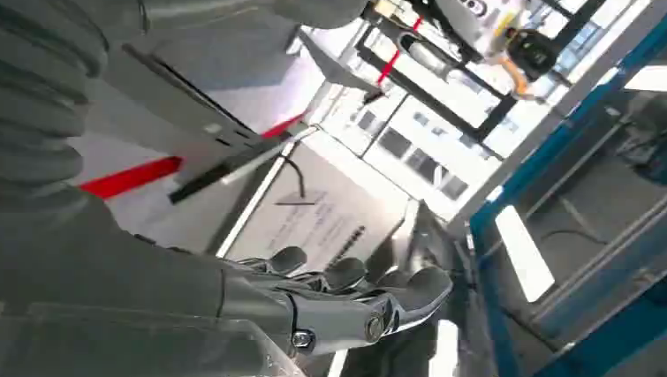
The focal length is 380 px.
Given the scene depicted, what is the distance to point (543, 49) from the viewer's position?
1.653 meters

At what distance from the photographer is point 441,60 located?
1731 millimetres

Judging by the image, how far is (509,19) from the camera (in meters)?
1.550

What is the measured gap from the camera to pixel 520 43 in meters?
1.651

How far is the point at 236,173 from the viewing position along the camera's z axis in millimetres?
987

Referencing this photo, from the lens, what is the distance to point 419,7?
5.819 feet

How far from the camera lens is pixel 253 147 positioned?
1.066 m
